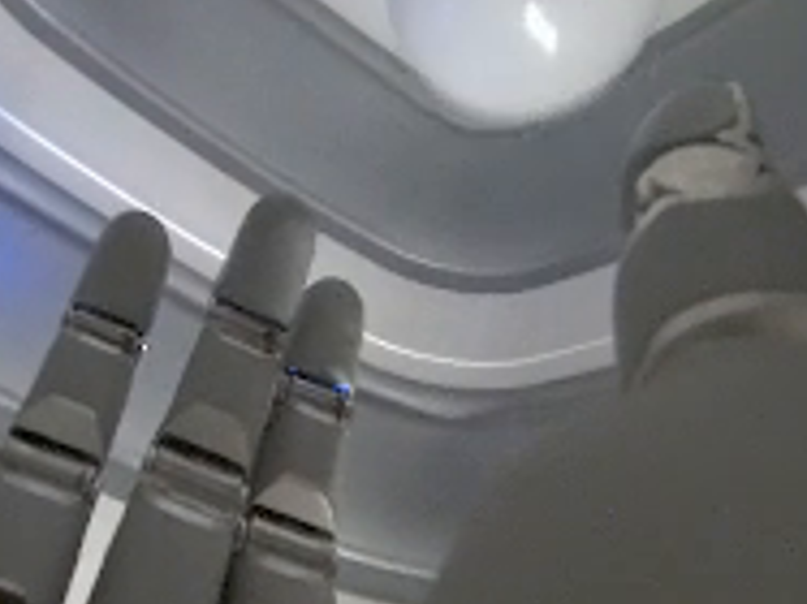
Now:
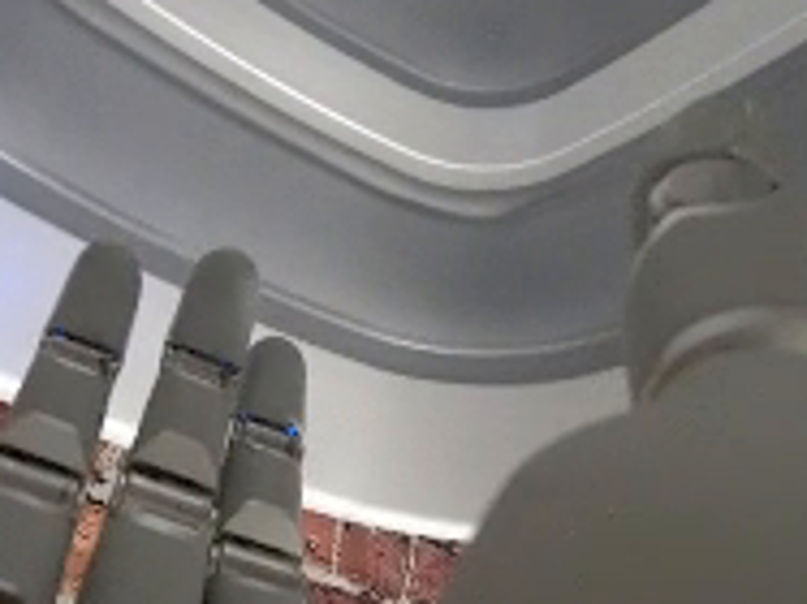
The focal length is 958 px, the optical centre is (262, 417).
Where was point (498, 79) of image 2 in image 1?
[473, 262]
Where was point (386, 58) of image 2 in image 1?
[347, 228]
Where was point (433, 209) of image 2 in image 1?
[390, 401]
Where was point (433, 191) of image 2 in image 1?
[391, 381]
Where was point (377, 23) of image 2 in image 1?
[341, 188]
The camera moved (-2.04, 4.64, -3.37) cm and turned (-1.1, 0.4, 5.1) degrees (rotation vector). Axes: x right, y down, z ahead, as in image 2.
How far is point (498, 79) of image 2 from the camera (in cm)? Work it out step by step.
In image 1: (473, 262)
Lens distortion: small, but non-square pixels can throw off triangulation
Depth by eye: about 29.1 cm
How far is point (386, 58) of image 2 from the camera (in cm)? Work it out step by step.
In image 1: (347, 228)
Lens distortion: small, but non-square pixels can throw off triangulation
Depth by eye: about 28.6 cm
